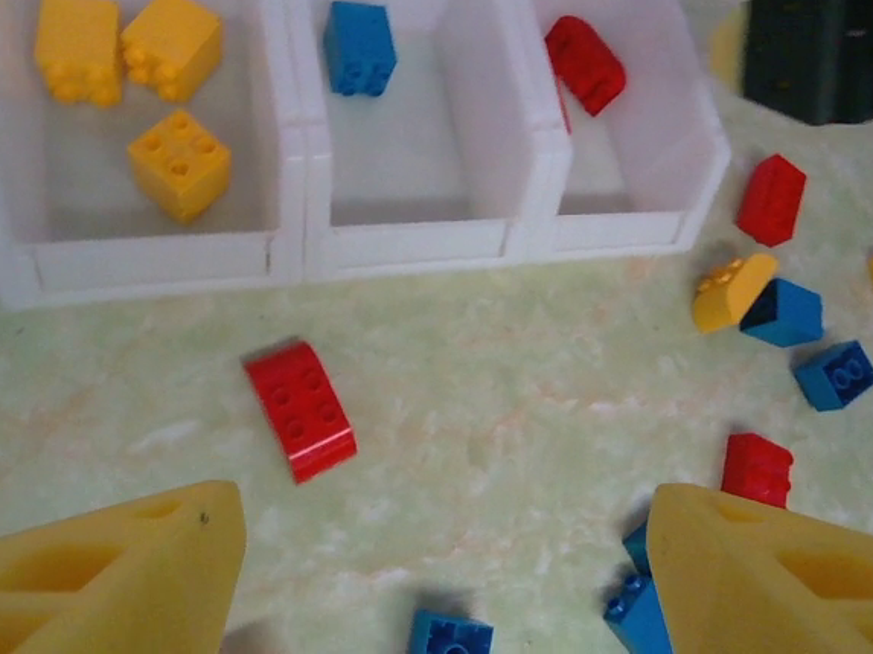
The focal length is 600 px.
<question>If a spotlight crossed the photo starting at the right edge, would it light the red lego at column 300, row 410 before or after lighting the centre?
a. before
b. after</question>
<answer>b</answer>
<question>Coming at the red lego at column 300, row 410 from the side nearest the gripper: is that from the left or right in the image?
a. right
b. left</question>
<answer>a</answer>
